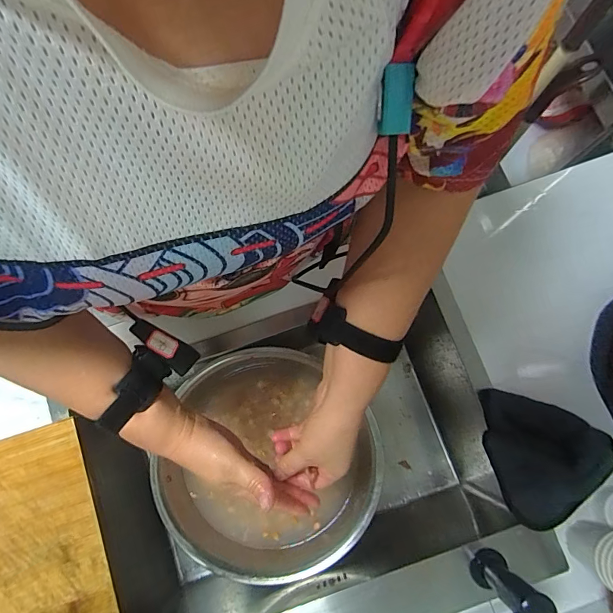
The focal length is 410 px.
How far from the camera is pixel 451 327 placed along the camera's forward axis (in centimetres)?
58.4

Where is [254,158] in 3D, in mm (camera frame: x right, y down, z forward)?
(-24, -67, 187)

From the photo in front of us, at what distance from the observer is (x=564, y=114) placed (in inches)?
35.78

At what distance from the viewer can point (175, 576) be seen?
658 millimetres

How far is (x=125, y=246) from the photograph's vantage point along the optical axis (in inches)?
7.82

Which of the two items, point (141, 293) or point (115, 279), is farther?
point (141, 293)

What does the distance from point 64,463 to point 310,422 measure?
350 millimetres

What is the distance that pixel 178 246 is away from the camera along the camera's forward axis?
0.21 m

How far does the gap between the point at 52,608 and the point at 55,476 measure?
6.05 inches

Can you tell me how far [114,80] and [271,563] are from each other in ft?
2.36

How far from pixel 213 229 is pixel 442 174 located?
17.8 cm

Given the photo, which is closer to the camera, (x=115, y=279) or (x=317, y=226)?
(x=115, y=279)

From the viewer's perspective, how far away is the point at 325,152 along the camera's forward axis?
7.61 inches

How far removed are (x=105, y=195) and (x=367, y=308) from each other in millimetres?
226

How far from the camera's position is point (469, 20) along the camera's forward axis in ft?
0.58

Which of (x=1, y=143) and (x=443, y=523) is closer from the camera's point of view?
(x=1, y=143)

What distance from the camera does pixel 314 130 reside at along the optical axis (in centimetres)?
18.6

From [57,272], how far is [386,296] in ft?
0.77

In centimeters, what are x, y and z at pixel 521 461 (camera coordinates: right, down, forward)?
(26.5, 19.3, 51.0)

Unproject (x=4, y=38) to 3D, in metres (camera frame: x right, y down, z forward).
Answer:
(-0.094, -0.083, 0.127)

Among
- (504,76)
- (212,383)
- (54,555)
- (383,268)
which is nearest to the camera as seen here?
(504,76)

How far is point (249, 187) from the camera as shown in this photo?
7.67 inches

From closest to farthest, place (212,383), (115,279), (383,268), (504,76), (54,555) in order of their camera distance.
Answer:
(504,76), (115,279), (383,268), (54,555), (212,383)
